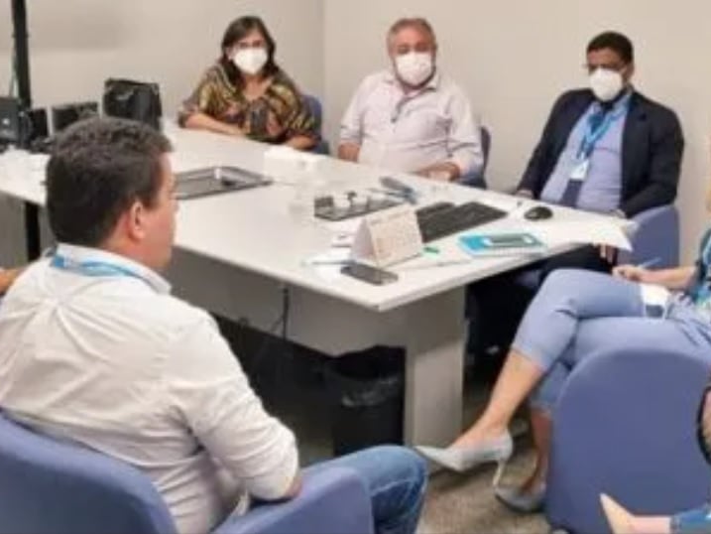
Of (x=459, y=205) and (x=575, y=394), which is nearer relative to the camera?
(x=575, y=394)

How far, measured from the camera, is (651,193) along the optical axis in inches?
153

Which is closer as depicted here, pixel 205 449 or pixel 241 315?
pixel 205 449

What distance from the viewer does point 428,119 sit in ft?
14.4

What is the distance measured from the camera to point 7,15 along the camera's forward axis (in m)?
4.55

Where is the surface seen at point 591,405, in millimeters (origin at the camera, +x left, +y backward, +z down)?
(-488, -2371, 286)

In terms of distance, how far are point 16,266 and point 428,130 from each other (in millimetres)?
1835

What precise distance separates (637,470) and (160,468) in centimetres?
111

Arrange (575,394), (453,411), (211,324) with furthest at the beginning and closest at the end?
(453,411) → (575,394) → (211,324)

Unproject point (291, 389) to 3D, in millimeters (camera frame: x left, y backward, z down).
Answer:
(216, -3814, 410)

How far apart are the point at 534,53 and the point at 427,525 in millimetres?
2426

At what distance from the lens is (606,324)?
295 cm

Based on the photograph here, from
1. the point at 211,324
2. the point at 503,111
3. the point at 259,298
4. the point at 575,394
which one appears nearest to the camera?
the point at 211,324

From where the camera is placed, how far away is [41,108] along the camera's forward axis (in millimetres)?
4419

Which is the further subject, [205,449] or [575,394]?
[575,394]

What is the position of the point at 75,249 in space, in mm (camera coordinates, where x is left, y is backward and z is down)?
(436, -1768, -27)

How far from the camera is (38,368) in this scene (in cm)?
169

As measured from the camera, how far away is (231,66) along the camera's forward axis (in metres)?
4.61

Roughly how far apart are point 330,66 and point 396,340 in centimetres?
280

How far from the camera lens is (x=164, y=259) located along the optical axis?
1.88 m

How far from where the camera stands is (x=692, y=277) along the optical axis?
10.2 ft

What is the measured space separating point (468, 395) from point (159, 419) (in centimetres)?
214

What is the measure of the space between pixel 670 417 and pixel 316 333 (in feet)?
4.75
